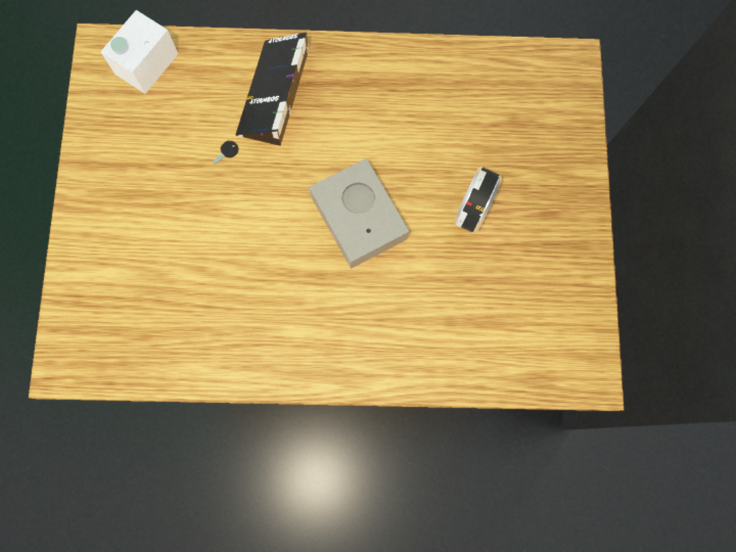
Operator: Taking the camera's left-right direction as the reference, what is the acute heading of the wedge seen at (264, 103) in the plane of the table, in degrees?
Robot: 76°
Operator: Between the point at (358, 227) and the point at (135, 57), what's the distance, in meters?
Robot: 0.38 metres
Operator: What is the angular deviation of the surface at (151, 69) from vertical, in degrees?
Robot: 0°
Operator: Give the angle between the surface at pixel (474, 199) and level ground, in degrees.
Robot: 24°
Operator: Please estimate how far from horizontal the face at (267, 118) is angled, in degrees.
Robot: 36°
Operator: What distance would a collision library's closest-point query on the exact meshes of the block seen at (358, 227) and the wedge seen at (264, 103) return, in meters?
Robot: 0.09 metres
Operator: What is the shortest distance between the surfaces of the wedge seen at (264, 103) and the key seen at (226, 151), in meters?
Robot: 0.01 metres
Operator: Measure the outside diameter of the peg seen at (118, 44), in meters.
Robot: 0.02 metres
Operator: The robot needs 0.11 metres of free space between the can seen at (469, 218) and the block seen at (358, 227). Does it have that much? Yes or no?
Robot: no
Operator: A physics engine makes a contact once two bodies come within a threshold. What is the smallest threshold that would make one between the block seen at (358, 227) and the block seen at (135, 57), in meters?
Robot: 0.29 metres
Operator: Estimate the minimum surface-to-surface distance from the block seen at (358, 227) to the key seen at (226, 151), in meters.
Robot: 0.12 metres
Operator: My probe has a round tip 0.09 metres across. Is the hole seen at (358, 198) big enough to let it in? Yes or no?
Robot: no
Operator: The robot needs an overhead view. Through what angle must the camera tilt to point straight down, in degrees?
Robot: 13°
